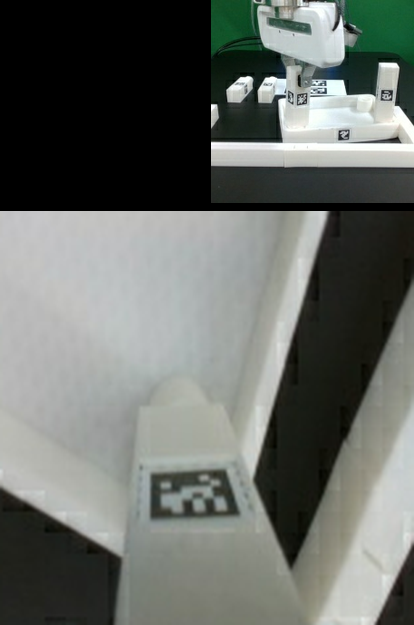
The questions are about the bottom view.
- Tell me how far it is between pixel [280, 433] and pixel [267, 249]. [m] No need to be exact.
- 0.05 m
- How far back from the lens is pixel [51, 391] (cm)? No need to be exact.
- 17 cm
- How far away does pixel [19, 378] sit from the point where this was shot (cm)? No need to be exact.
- 17 cm
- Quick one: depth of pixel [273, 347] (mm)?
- 151 mm
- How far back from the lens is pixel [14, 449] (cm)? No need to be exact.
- 15 cm
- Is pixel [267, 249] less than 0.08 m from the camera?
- No
